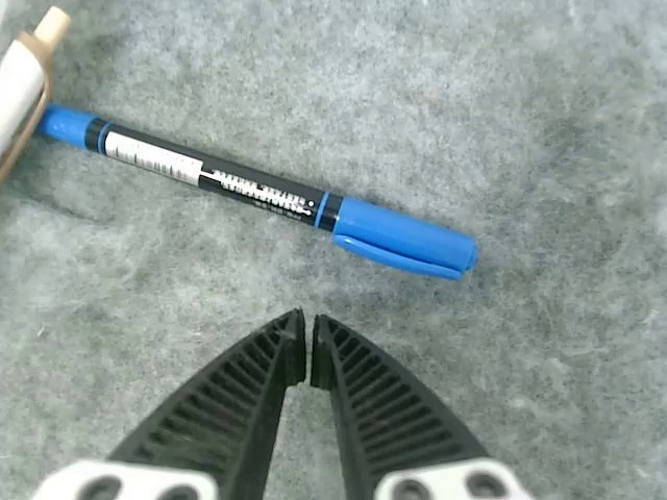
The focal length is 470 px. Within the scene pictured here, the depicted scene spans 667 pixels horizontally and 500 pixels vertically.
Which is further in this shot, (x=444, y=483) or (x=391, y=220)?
(x=391, y=220)

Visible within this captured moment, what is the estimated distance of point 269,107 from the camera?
0.142 meters

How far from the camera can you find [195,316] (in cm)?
13.4

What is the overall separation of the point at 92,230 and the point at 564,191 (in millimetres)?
139

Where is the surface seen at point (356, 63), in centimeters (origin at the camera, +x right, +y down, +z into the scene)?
(0.4, -5.7, 14.4)

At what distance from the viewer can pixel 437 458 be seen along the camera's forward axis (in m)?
0.081

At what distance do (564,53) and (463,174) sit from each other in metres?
0.050

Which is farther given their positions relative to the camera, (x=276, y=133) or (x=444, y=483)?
(x=276, y=133)

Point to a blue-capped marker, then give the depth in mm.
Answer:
(262, 188), 127 mm

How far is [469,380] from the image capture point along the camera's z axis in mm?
134

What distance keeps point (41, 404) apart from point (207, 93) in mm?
101

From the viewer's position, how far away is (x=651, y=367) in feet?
0.446

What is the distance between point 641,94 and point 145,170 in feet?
0.497

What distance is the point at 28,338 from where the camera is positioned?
0.133 meters

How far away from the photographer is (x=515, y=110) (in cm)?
14.3

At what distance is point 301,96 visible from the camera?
0.467 feet

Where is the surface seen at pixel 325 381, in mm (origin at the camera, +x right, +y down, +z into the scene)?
(-4, 32, 116)
